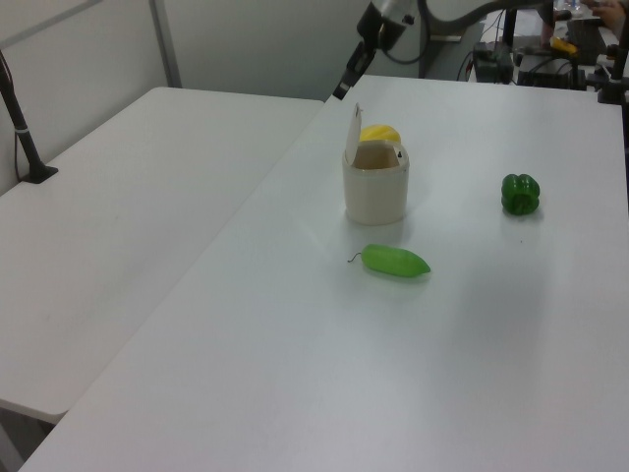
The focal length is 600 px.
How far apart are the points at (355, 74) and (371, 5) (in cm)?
11.6
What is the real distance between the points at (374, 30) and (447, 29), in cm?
16.4
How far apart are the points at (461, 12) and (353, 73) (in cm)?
24.0
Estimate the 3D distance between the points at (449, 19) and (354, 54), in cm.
23.5
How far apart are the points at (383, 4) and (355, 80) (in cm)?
13.7
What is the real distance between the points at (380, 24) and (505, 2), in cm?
23.1
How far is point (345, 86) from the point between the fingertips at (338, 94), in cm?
3.1
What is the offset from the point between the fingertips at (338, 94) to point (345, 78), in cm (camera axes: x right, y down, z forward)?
1.0, -1.7, -5.6
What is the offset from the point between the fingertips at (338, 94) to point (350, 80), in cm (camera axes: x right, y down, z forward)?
1.9, -1.3, -5.6
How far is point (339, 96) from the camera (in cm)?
112.4
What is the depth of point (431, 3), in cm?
85.5
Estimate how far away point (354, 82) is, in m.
1.064
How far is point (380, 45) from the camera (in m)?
1.021
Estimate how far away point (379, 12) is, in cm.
99.4
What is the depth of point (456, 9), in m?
0.845
